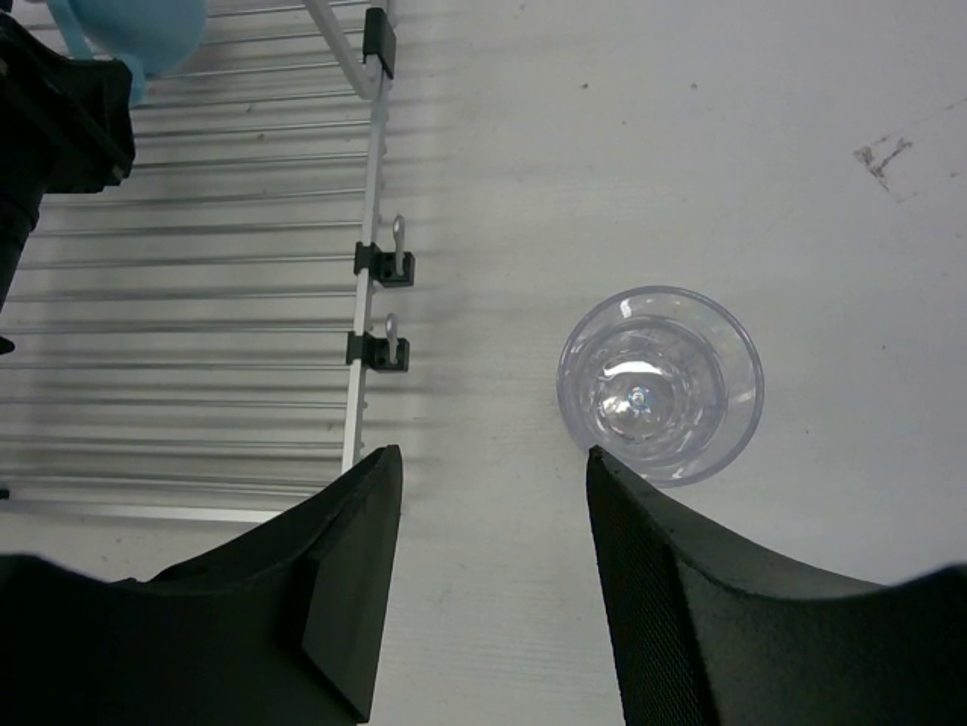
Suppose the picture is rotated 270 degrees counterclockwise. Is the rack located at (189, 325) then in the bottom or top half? Top.
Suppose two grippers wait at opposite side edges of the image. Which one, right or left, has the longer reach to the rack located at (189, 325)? Right.
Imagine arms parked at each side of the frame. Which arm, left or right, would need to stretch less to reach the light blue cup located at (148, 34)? Left.
